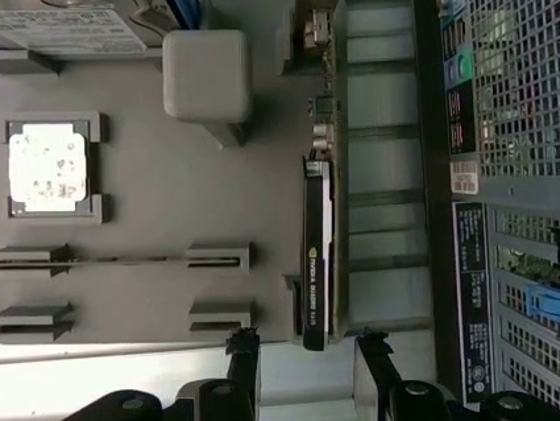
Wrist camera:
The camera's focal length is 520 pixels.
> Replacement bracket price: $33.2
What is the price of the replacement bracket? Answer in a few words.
$33.2
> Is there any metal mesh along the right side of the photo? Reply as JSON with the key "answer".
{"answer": "yes"}
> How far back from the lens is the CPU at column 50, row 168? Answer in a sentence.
The CPU at column 50, row 168 has a depth from the camera of 292 millimeters.
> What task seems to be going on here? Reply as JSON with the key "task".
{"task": "handling computer parts held in a grey tray with a gripper"}
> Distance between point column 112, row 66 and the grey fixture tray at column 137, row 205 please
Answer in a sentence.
The straight-line distance between point column 112, row 66 and the grey fixture tray at column 137, row 205 is 83 millimeters.
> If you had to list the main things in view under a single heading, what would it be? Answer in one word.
Electronics
